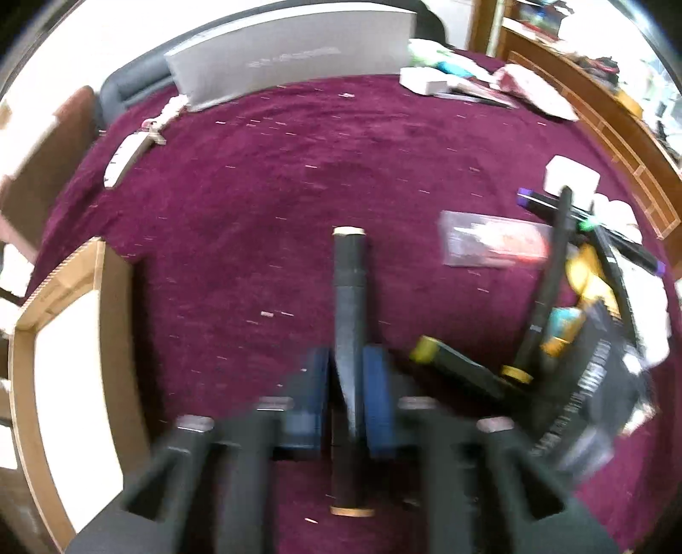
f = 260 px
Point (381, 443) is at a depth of 6.5 centimetres.
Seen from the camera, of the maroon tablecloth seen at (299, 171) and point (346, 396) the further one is the maroon tablecloth seen at (299, 171).
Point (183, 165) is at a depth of 18.7 centimetres.
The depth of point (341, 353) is 11.3 centimetres.
